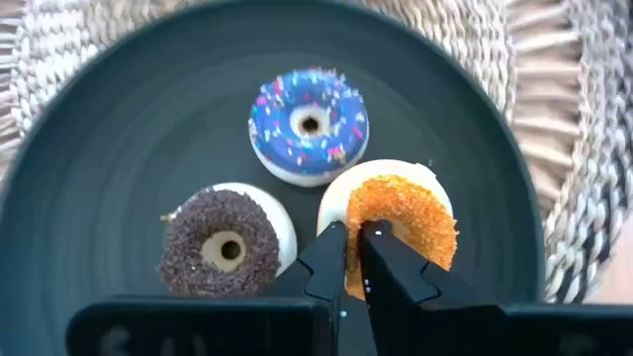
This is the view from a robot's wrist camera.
When the purple mini donut @ column 309, row 123 and the orange mini donut @ column 406, row 218 are compared by distance to the camera, the closer is the orange mini donut.
From where the picture was taken, the spot at pixel column 16, row 134 is about 15.0 cm away.
The orange mini donut @ column 406, row 218 and the spot at pixel column 361, row 33 are 8.5 cm apart.
The camera's distance to the spot at pixel column 263, row 15 is greater than its distance to the spot at pixel column 75, row 275 by 2.1 cm.
From the look of it, the brown mini donut @ column 223, row 242 is 11.6 cm from the camera.
Between the brown mini donut @ column 223, row 242 and the purple mini donut @ column 309, row 123, the distance is 5.8 cm.
Relative to the camera, the spot at pixel column 508, row 250 sits at a depth of 12.1 cm.
